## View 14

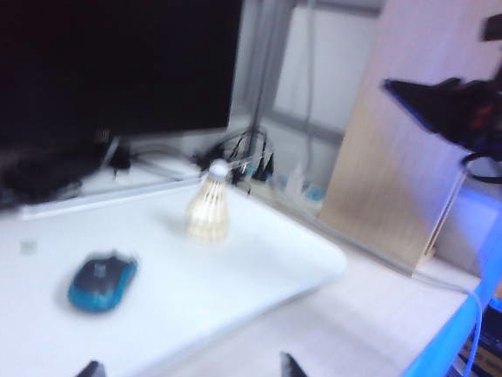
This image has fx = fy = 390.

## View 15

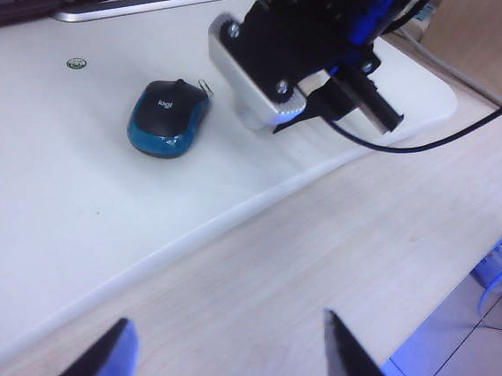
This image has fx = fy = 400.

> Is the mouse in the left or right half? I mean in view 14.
left
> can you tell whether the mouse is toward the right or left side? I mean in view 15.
left
